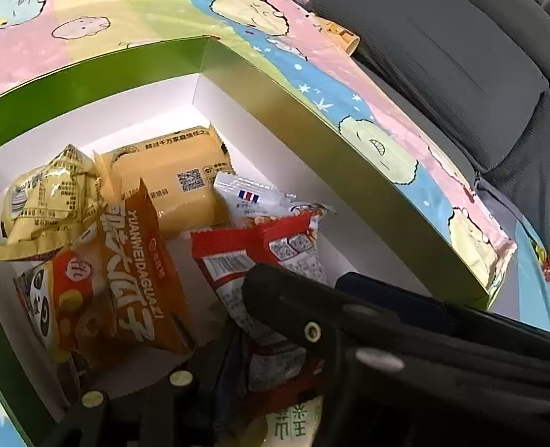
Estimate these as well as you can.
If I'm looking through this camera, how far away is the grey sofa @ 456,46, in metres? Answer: 0.498m.
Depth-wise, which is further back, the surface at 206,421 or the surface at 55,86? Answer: The surface at 55,86 is further.
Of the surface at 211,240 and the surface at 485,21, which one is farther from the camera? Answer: The surface at 485,21 sits farther back.
